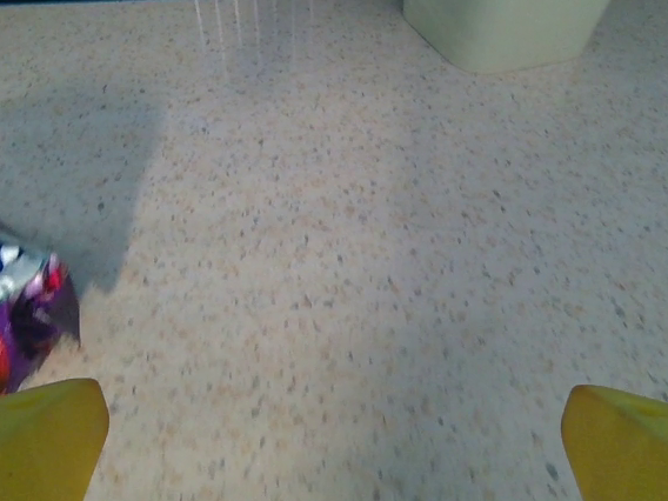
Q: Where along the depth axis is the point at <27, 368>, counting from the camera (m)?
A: 0.161 m
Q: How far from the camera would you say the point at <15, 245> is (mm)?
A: 169 mm
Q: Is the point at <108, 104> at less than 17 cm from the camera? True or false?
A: False
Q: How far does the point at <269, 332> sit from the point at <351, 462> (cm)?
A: 6.1 cm
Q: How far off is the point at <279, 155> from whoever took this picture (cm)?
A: 26.5 cm
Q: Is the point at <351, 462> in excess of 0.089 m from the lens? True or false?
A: True
